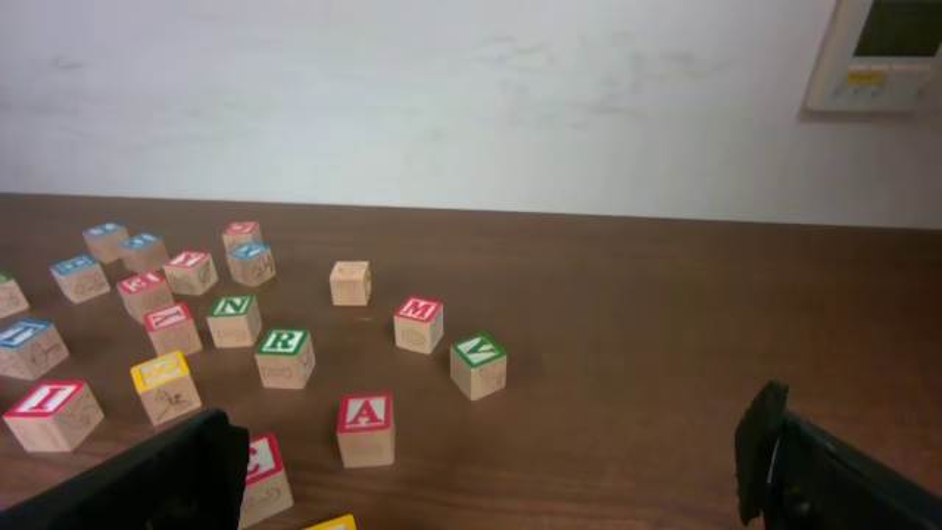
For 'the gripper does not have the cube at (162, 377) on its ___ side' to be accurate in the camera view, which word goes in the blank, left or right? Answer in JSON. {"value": "right"}
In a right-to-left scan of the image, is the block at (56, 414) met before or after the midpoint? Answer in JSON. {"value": "after"}
